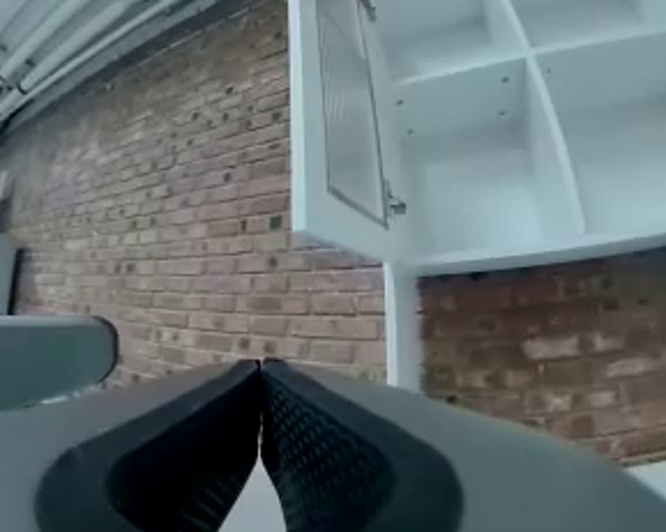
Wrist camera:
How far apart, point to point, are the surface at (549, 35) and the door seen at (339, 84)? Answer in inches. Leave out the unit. 27.4
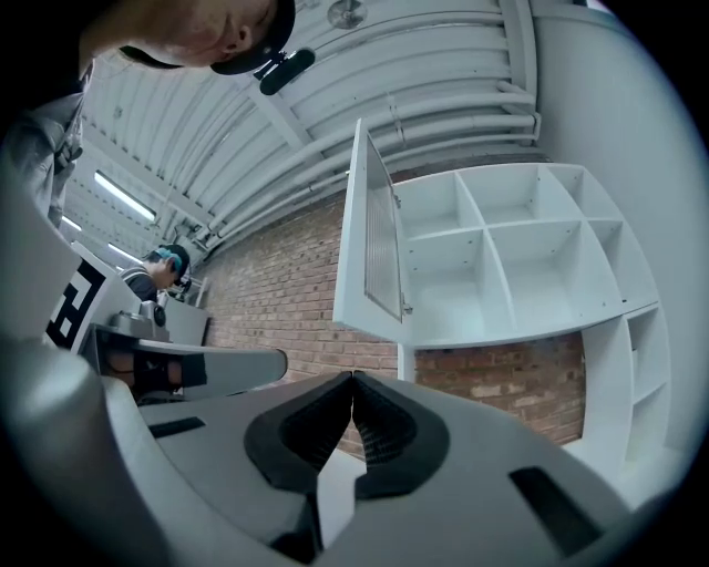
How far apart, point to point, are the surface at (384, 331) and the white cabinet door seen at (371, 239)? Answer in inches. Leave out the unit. 6.3
